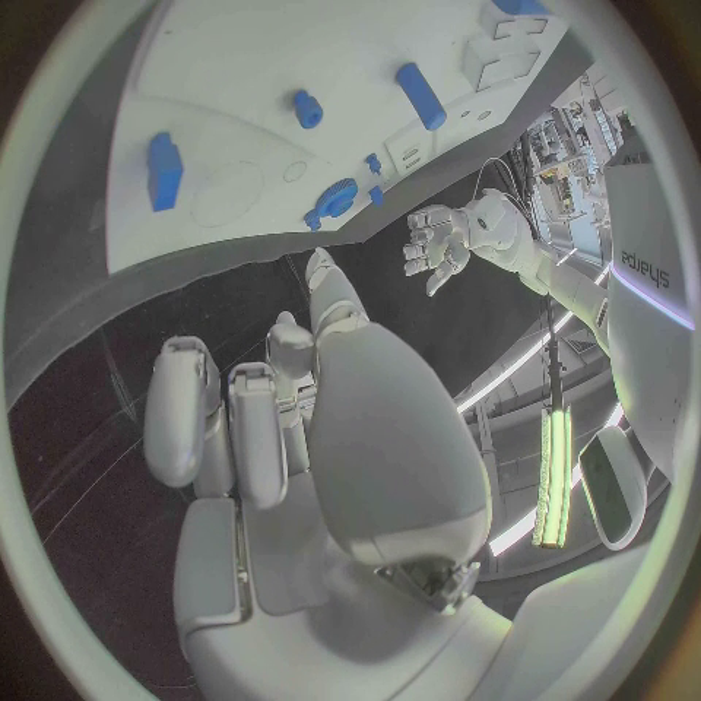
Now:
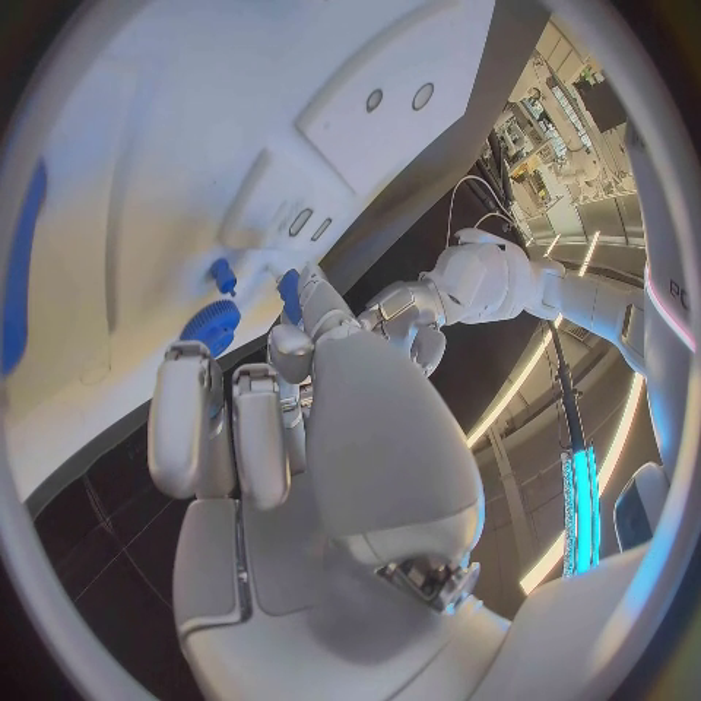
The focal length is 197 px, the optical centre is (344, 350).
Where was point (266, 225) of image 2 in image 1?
[401, 147]
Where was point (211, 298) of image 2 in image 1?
[352, 172]
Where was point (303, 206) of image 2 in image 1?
[415, 146]
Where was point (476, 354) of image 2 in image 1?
[479, 320]
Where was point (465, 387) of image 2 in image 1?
[464, 347]
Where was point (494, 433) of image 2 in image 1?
[481, 409]
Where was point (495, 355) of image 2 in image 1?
[496, 328]
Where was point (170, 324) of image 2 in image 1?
[333, 173]
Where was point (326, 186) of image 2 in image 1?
[427, 140]
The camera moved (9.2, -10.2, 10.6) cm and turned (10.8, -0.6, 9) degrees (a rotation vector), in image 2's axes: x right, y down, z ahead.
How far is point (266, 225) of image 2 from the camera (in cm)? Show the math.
Match in image 1: (401, 147)
Lens distortion: too large to triangulate
Depth: about 11.1 cm
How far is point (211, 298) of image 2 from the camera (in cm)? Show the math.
Match in image 1: (352, 172)
Lens distortion: too large to triangulate
Depth: about 13.1 cm
